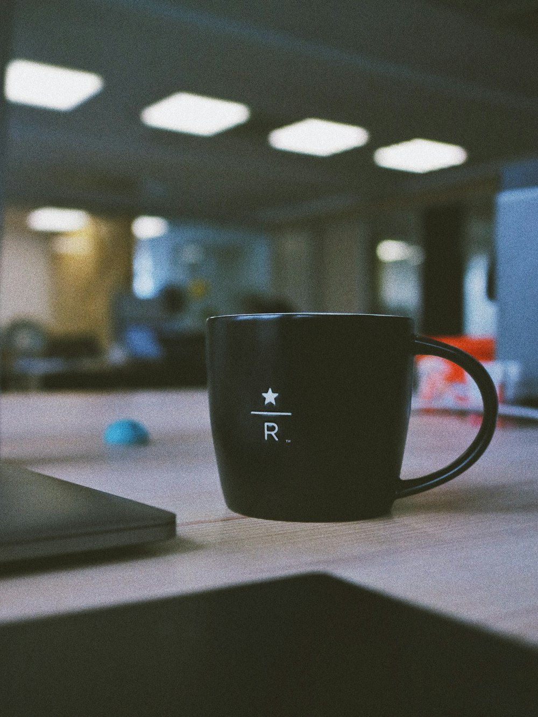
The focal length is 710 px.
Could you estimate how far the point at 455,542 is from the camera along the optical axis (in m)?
0.29

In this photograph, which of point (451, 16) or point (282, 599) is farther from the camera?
point (451, 16)

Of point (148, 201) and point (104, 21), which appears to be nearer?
point (104, 21)

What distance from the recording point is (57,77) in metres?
4.05

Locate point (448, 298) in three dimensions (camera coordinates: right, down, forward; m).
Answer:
(1.86, -0.62, 7.30)

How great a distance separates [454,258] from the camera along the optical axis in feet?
24.0

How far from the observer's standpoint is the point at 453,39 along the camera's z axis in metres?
3.26

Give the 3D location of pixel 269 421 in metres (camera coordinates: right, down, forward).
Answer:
(0.00, 0.03, 0.31)

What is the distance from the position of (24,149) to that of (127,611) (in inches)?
234

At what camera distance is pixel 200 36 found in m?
3.45

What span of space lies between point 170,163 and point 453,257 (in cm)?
311

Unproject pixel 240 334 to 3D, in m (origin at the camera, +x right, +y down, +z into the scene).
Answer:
(-0.01, -0.01, 0.32)

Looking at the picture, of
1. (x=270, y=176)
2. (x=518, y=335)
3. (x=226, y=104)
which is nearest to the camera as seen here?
(x=518, y=335)

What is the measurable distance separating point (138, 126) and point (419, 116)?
1.93 meters

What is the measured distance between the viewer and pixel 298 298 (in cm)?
888

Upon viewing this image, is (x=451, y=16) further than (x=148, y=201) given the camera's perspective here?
No

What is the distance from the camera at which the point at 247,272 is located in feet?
32.1

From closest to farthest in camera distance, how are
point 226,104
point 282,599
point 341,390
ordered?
point 282,599 < point 341,390 < point 226,104

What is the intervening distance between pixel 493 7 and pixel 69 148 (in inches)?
138

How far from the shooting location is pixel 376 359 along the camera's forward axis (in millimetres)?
307

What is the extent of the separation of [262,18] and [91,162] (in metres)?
3.25

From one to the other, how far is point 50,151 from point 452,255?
13.3ft

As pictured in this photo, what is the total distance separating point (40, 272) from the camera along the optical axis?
10781 millimetres
